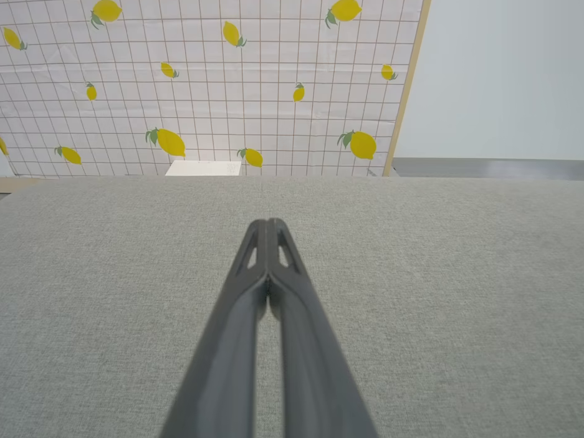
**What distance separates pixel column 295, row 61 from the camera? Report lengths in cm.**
79.7 cm

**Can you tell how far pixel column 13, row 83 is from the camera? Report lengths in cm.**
76.1 cm

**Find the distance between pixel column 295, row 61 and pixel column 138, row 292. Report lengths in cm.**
74.1 cm

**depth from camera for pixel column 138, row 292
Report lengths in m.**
0.259 m

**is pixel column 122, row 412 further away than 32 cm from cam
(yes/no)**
no

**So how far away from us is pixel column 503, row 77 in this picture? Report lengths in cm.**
99.8 cm

